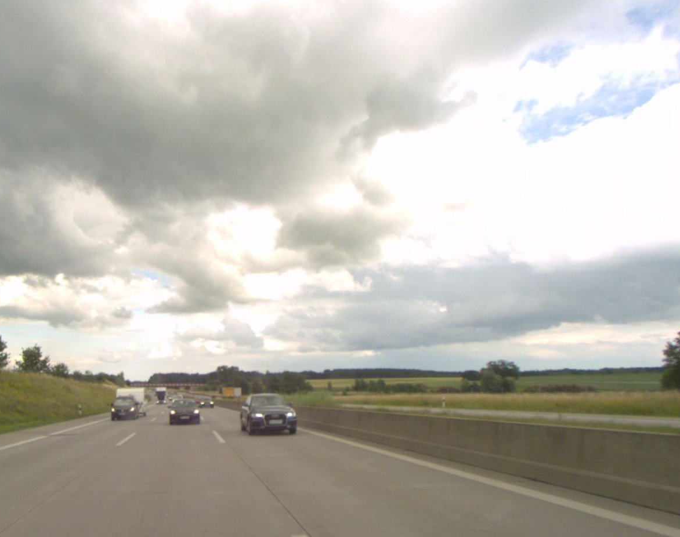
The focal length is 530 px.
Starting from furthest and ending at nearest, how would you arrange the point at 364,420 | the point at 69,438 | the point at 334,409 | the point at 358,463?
the point at 334,409
the point at 69,438
the point at 364,420
the point at 358,463

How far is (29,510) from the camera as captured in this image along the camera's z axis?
644 cm

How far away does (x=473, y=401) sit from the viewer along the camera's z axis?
54859mm

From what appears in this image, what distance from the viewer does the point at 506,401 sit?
169 feet

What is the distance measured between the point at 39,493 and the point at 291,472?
5.05 m

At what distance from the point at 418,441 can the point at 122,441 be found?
10.7m

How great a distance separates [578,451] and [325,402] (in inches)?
718

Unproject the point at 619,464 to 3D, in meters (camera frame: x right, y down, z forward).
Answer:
(3.56, 2.63, 7.86)

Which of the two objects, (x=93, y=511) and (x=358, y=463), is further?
(x=358, y=463)

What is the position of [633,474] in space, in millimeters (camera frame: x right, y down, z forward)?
(3619, 2673, 7595)

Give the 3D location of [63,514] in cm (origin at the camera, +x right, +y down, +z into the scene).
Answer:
(-382, 335, 629)

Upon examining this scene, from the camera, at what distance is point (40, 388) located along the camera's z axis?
175 feet

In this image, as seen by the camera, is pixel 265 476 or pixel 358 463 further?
pixel 358 463

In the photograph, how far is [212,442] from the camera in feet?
56.1

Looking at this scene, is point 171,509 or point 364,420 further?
point 364,420

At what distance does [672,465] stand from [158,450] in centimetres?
1221

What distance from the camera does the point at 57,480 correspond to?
29.6ft

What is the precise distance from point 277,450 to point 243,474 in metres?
4.53

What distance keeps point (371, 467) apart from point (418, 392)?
192 feet

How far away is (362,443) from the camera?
16.4 m

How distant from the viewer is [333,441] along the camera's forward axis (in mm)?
17604

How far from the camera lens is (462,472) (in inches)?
426

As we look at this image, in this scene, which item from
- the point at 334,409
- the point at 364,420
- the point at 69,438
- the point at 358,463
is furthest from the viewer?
the point at 334,409
